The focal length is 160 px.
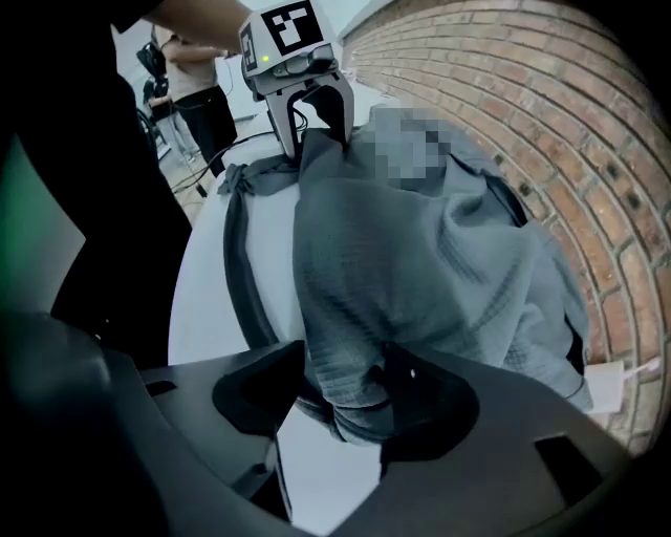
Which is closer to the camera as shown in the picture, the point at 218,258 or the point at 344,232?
the point at 344,232

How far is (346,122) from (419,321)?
0.822 feet

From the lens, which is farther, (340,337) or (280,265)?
(280,265)

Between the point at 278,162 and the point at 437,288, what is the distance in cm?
21.8

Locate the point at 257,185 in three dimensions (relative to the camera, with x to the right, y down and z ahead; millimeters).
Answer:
(-104, -99, 163)

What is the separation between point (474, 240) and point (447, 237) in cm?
2.5

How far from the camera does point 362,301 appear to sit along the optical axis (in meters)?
0.096

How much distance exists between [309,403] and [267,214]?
0.172 metres

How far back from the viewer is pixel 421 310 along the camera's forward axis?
0.320 ft

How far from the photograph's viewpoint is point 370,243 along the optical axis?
105mm

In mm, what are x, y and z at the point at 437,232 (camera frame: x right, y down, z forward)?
(75, -28, 114)

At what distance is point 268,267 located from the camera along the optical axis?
132 mm

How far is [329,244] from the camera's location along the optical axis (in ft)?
0.333

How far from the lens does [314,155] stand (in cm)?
15.6

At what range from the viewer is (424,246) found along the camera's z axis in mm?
111

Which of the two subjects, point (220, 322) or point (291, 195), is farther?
point (291, 195)

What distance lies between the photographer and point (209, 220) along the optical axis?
0.503 ft

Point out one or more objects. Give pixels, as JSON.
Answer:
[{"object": "person", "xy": [193, 74]}]
